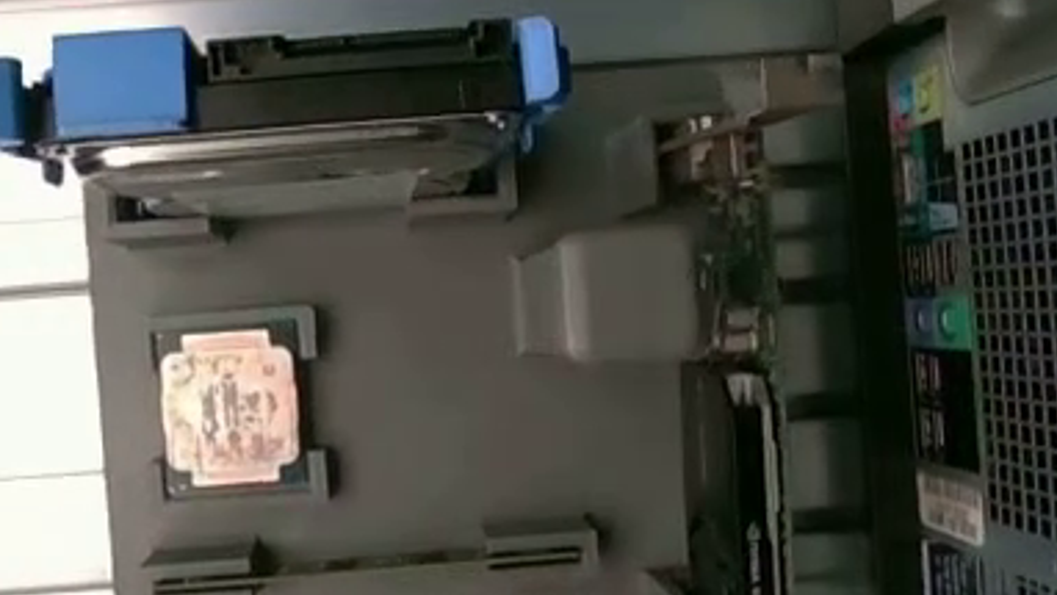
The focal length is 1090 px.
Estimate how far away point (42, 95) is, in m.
0.22
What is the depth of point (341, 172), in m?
0.26
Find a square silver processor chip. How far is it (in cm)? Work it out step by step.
Position in the image: (225, 380)
Endpoints: (224, 330), (235, 485)
Size in the image = sqrt((235 - 224)^2 + (485 - 330)^2) = 155 px
Real size: about 5.0 cm
Distance = focal length * real size / size in the image = 1090 * 5.0 / 155 = 35.2 cm
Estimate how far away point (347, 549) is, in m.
0.36
